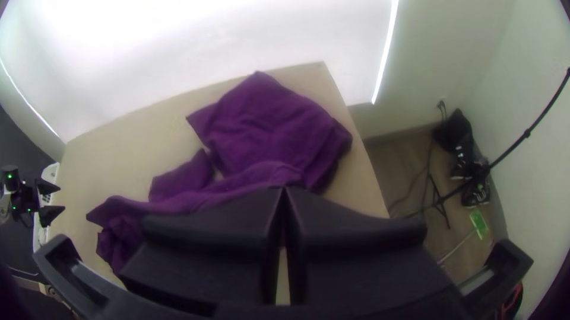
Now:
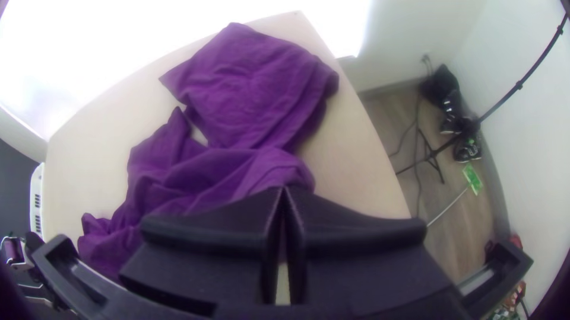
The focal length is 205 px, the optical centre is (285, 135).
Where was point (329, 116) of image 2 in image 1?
[339, 174]
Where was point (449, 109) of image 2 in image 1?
[460, 155]
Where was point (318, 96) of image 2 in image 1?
[332, 159]
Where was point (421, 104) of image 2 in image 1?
[434, 150]
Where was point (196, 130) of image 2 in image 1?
[218, 174]
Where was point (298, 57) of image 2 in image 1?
[318, 118]
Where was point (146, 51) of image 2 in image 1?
[173, 81]
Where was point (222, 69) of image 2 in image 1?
[246, 119]
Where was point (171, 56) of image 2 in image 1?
[197, 94]
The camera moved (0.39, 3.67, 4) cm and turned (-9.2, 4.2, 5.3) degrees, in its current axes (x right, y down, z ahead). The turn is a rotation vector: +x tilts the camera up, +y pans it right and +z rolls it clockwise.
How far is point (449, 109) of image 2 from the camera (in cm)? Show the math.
Match in image 1: (460, 155)
Lens distortion: too large to triangulate
Estimated depth ≈ 110.6 cm
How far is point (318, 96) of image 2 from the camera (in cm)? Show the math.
Match in image 1: (332, 159)
Lens distortion: small
With the camera's turn undone = (332, 159) rotated by (9.2, -4.2, -5.3) degrees = (317, 122)
Parallax in y = 122 - 96 = 26 px
Pixels from centre = 122 - 135 = -13 px
Depth = (focal length · move down - pixels from centre · move ahead) / parallax = (205 · 3.67 - (-13) · 4) / 26 = (752.35 - (-52)) / 26 = 804.35 / 26 = 30.9 cm
